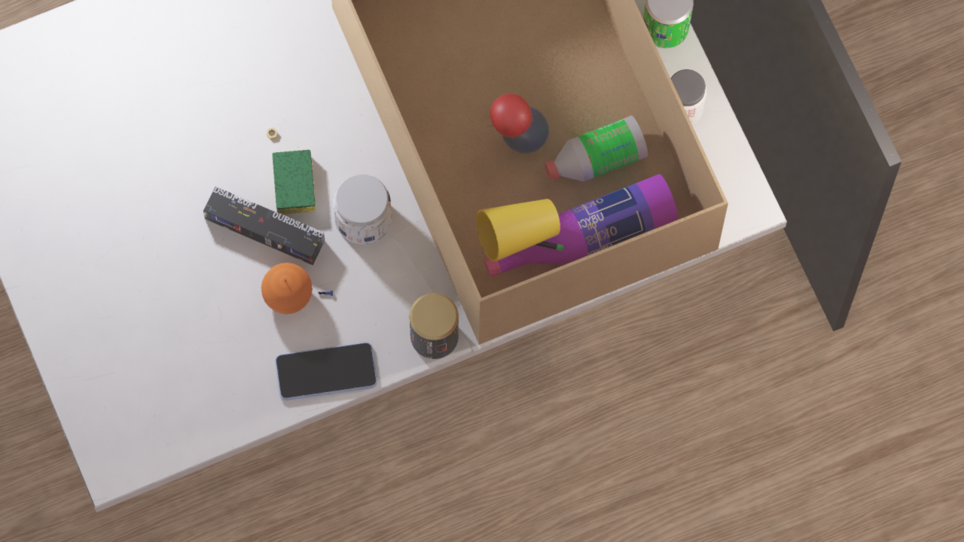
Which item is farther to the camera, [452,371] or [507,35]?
[452,371]

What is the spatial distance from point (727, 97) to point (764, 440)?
620mm

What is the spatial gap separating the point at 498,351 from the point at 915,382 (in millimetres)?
731

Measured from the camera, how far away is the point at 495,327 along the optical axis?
5.410 meters

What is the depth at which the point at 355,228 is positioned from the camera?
5440mm

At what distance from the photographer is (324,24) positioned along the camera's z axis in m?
5.623

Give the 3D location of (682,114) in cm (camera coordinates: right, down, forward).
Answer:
(30.1, -23.4, 535.5)

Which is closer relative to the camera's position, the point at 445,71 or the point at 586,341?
the point at 445,71

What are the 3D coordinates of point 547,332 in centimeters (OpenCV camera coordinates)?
(11.6, 10.8, 626.8)

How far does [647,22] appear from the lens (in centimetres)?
555.6

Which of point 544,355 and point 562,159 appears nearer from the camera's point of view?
point 562,159

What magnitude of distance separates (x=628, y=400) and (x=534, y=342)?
0.195m

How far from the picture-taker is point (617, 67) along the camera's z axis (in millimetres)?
5600

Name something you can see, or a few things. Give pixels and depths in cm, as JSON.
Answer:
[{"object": "phone", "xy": [326, 371], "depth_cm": 544.0}]

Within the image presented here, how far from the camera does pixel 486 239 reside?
5405 millimetres

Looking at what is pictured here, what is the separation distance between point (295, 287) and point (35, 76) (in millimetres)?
561

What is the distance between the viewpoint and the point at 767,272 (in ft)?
20.684

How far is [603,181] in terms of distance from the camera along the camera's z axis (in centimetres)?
554.2
